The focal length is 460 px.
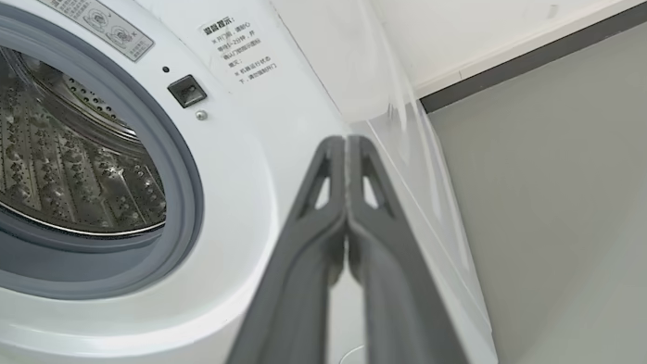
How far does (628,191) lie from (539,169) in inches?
5.64

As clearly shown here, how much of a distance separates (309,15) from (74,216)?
53.9 centimetres

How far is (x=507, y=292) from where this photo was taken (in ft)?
2.098

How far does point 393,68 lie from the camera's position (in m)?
0.740

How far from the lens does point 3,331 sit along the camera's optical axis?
0.570 meters

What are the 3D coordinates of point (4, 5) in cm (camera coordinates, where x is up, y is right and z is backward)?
(12.4, -22.6, -31.2)

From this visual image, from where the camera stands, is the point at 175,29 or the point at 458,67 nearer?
the point at 175,29

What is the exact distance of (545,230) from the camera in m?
0.669

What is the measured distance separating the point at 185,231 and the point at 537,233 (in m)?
0.502

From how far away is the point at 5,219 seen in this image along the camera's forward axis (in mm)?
560

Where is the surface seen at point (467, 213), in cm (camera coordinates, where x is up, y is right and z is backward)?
(-5.2, 24.3, -77.3)

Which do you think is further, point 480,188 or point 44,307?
point 480,188

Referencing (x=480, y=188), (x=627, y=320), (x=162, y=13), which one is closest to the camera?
(x=162, y=13)

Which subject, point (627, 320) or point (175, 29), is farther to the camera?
point (627, 320)

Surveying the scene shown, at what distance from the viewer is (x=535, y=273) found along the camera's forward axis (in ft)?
2.086

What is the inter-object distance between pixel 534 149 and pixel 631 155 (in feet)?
0.497

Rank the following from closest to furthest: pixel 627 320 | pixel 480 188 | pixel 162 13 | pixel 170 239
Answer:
1. pixel 162 13
2. pixel 170 239
3. pixel 627 320
4. pixel 480 188

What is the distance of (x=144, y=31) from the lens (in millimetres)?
320

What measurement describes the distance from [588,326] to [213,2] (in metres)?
0.552

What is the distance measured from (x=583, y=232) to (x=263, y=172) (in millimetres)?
489

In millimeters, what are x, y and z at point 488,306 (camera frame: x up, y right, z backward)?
(-169, 226, -642)

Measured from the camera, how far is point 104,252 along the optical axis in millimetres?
572

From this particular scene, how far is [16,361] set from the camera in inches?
23.36
